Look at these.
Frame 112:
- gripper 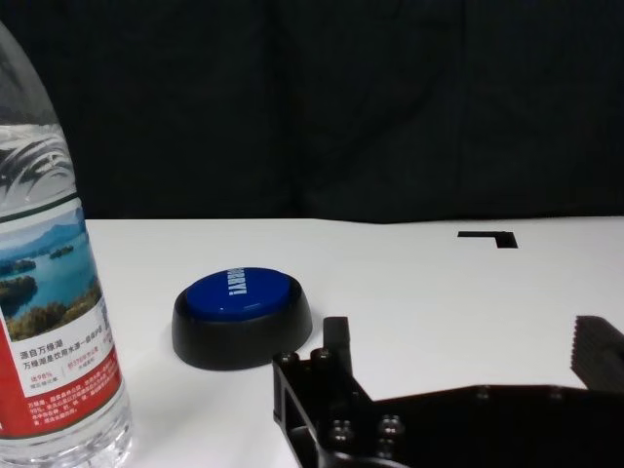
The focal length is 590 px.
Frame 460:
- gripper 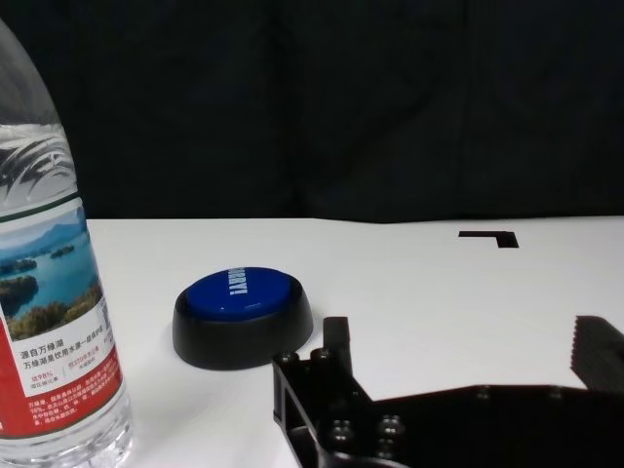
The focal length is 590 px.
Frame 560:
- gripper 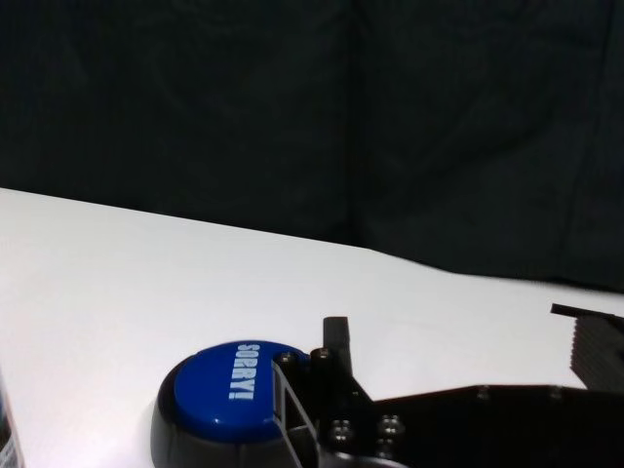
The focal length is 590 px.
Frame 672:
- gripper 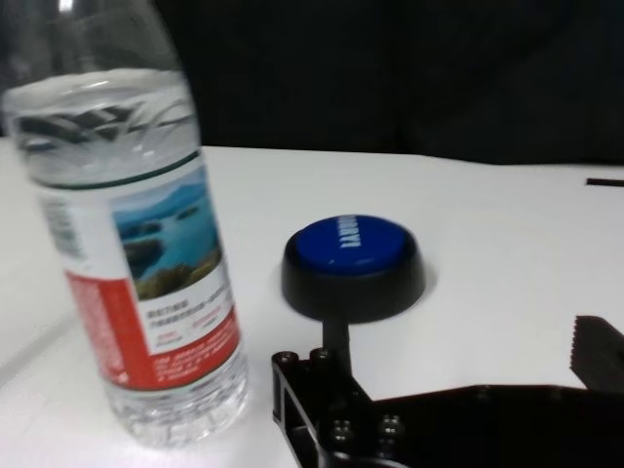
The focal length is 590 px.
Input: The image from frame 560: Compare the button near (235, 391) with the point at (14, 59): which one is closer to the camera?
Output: the button near (235, 391)
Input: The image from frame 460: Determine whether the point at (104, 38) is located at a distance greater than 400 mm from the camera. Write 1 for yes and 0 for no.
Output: 1
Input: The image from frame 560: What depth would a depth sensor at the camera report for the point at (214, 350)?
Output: 286 mm
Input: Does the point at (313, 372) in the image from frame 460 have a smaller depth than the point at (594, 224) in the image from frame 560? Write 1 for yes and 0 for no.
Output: 1
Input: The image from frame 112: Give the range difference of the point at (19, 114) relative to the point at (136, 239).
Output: -373 mm
